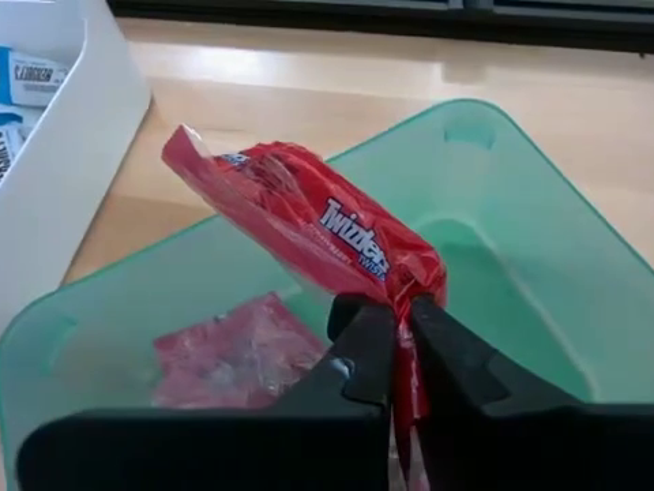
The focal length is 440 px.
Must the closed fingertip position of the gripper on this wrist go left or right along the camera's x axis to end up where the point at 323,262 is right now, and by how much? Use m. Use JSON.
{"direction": "left", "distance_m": 0.021}

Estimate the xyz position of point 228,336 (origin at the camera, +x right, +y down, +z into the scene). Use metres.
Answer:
(-0.040, 0.037, 0.184)

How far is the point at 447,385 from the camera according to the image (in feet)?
0.230

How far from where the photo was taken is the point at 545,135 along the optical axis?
0.222 meters

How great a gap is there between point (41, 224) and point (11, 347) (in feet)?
0.278

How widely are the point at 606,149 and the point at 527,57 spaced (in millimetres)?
74

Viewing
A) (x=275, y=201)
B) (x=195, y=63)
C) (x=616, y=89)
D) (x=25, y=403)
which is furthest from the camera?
(x=195, y=63)

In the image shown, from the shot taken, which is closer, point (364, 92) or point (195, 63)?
point (364, 92)

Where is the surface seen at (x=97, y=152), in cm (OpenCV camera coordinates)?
(-11.7, -4.8, 23.7)

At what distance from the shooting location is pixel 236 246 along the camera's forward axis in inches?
6.59

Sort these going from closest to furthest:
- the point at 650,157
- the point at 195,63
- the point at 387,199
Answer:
the point at 387,199 < the point at 650,157 < the point at 195,63

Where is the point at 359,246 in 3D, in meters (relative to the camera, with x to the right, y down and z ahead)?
(0.008, 0.000, 0.106)

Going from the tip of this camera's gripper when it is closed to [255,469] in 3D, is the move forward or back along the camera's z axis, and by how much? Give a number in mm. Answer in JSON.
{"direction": "back", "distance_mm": 72}

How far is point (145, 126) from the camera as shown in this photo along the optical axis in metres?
0.271

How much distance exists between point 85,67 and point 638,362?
0.269 meters

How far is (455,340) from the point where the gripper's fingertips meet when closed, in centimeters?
3.0

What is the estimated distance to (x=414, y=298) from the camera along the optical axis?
102mm

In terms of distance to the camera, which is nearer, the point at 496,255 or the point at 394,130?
the point at 394,130

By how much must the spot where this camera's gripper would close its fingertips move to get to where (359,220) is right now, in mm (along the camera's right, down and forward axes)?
(-12, -24, 0)

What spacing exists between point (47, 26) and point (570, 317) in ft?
1.019

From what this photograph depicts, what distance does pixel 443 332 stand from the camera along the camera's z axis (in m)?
0.082

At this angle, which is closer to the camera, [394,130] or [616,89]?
[394,130]

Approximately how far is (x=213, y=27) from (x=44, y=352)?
0.236 m

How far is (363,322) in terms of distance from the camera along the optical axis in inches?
3.43

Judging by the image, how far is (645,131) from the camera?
21.3cm

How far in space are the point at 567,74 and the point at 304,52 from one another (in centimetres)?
15.6

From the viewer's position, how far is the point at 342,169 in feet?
0.527
